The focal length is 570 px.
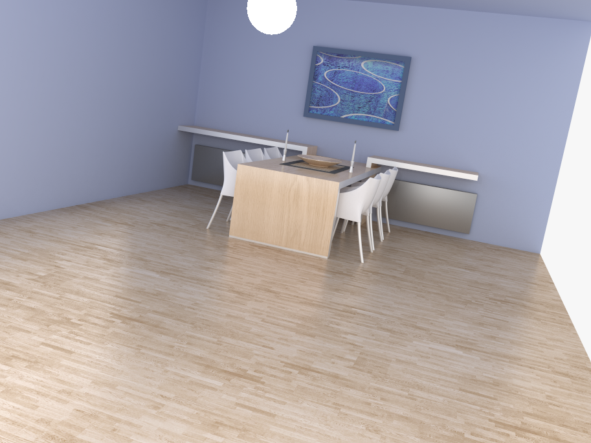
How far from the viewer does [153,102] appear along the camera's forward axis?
22.8ft

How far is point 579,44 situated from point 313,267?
4.16 metres

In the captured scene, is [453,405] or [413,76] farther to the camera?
[413,76]

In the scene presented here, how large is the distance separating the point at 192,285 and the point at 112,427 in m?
1.81

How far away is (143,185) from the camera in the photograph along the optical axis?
7.12 m

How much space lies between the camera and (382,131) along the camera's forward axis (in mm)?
7299

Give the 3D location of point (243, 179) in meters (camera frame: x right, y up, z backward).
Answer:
(-0.49, 0.40, -5.44)

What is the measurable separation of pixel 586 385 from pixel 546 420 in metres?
0.67

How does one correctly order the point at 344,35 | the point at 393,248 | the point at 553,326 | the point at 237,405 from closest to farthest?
the point at 237,405 < the point at 553,326 < the point at 393,248 < the point at 344,35

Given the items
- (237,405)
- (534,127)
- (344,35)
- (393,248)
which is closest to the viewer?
(237,405)

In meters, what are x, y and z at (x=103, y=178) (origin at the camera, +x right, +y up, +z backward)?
(-2.12, 0.48, -6.31)

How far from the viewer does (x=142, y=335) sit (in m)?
3.16

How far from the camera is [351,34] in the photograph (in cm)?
723

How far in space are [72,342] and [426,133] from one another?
5.30 metres

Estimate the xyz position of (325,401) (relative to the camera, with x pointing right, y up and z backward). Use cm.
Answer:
(14, -86, -274)

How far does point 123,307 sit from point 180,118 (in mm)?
4595

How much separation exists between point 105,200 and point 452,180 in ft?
13.6

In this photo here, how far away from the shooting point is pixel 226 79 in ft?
25.7

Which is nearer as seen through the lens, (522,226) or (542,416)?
(542,416)

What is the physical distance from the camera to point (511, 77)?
6744 millimetres

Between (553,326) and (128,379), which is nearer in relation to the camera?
(128,379)

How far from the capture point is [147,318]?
11.1 ft

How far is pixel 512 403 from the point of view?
3007 millimetres
